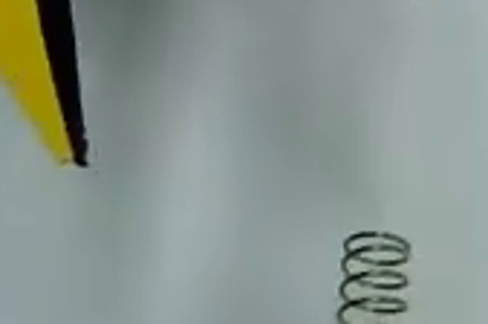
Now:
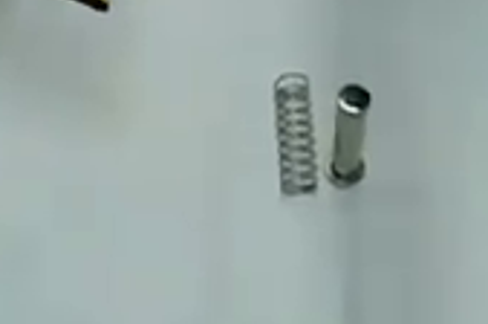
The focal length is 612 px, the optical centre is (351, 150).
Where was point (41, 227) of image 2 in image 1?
[326, 131]
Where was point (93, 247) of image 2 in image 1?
[396, 160]
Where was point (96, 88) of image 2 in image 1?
out of view
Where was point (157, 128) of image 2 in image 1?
[463, 35]
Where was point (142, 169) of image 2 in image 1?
[450, 77]
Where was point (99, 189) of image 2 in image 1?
[399, 94]
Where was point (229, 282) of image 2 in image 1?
out of view
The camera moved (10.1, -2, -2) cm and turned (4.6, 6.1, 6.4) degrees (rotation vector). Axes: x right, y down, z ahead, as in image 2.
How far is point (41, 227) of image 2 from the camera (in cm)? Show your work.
Match in image 1: (326, 131)
Lens distortion: too large to triangulate
Depth by eye ≈ 23.7 cm
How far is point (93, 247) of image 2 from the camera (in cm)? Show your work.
Match in image 1: (396, 160)
Lens distortion: too large to triangulate
Depth by eye ≈ 23.5 cm
